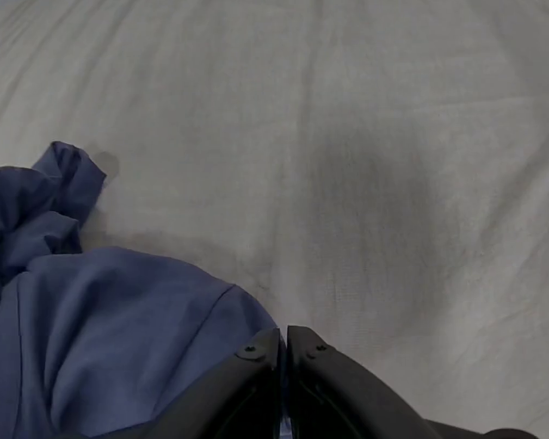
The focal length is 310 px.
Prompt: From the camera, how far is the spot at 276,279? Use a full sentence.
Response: The camera sees the spot at 276,279 at a depth of 18.4 cm.

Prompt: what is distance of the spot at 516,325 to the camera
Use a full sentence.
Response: The spot at 516,325 is at a depth of 15.1 cm.

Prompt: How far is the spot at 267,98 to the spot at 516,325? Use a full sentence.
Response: The real-world distance between the spot at 267,98 and the spot at 516,325 is approximately 24.2 cm.

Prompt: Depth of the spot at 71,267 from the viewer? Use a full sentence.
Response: From the lens, the spot at 71,267 is about 16.5 cm away.

